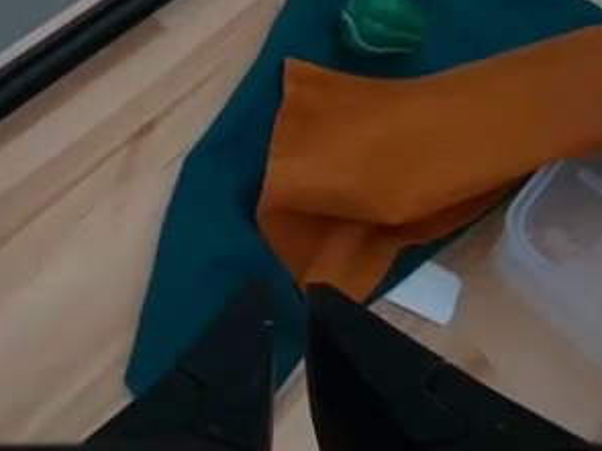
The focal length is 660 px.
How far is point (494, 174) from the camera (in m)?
0.369
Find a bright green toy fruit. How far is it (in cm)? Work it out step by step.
Location: (380, 15)
Opposite edges: (341, 18), (423, 18)
Apparent span = 423 - 341 = 82 px
True span: about 5.5 cm
Distance = focal length * true span / apparent span = 660 * 5.5 / 82 = 44.3 cm
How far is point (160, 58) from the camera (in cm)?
45.2
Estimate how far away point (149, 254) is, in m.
0.398
